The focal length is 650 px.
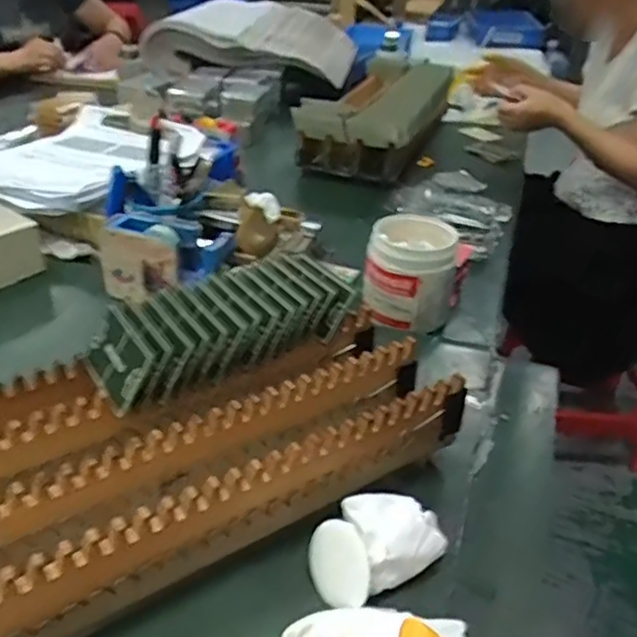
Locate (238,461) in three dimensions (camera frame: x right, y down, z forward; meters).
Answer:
(-0.055, 0.098, 0.442)

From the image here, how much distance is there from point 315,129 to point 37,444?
751 mm

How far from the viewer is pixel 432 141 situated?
1.221 meters

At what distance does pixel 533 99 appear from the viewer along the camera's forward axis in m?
1.169

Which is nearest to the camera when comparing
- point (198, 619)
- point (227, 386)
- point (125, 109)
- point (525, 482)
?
point (198, 619)

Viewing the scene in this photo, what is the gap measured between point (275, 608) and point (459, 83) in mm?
1218

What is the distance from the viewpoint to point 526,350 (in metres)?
1.524

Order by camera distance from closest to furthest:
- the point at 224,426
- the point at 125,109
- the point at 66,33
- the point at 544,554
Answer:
the point at 224,426
the point at 125,109
the point at 544,554
the point at 66,33

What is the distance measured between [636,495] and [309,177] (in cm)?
110.2

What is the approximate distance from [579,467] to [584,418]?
13.3 cm

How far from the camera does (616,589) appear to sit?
1309 mm

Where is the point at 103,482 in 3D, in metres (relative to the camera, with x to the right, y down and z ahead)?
(-0.131, 0.100, 0.393)

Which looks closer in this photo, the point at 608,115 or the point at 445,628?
the point at 445,628

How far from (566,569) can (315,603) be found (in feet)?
3.688

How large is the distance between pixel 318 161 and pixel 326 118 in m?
0.076

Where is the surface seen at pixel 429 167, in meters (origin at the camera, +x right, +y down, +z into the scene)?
(0.197, -0.266, 1.139)

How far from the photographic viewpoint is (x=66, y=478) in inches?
14.96

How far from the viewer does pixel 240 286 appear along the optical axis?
1.660ft

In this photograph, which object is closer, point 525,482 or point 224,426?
point 224,426

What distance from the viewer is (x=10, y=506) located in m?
0.368

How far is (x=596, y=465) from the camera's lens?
5.163 ft

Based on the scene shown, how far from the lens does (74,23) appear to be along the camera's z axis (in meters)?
1.681

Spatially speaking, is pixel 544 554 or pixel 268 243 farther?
pixel 544 554
